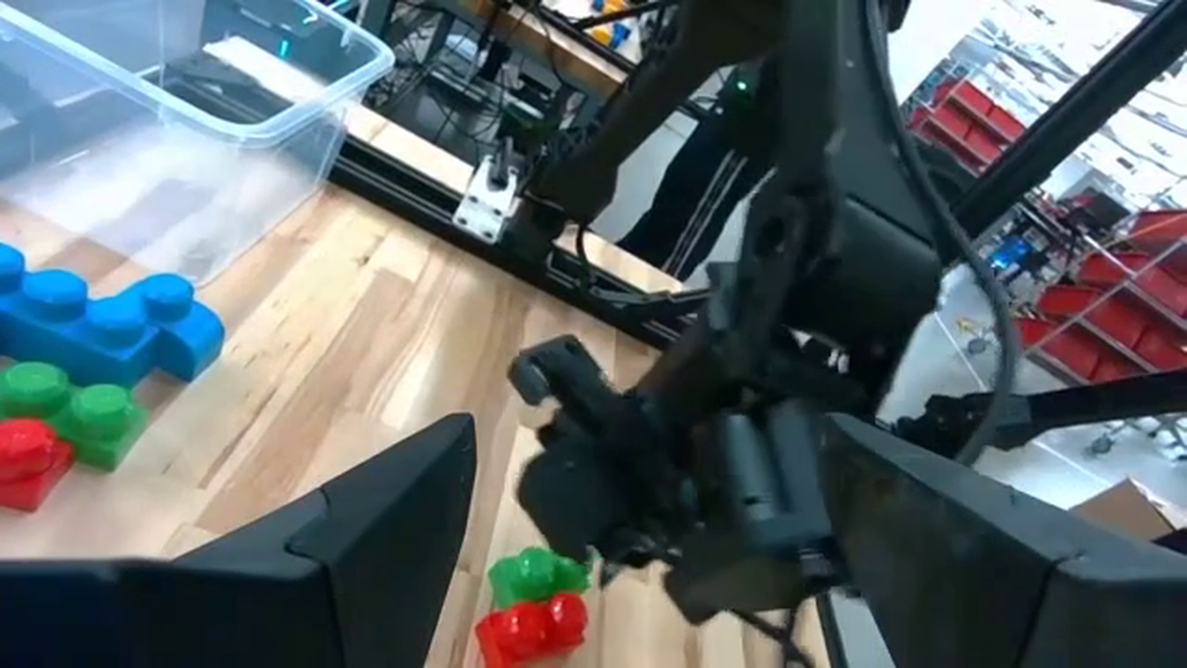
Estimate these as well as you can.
In standard image coordinates, where y grows downward, which of the red block seen at (34, 455) or the green block seen at (529, 576) has the smaller y value?
(A) the green block (B) the red block
(B)
After a left-right flip of the image, is the green block seen at (529, 576) to the right or left of the red block seen at (34, 455)?
(A) right (B) left
(B)
Hauling the red block seen at (34, 455) over to the green block seen at (529, 576), which side of the red block seen at (34, 455) is the leading side, right or left?
(A) right (B) left
(A)
Sweeping your gaze down the frame from its upper edge, which would you notice first, the green block seen at (529, 576) or the red block seen at (34, 455)?
(A) the red block (B) the green block
(A)
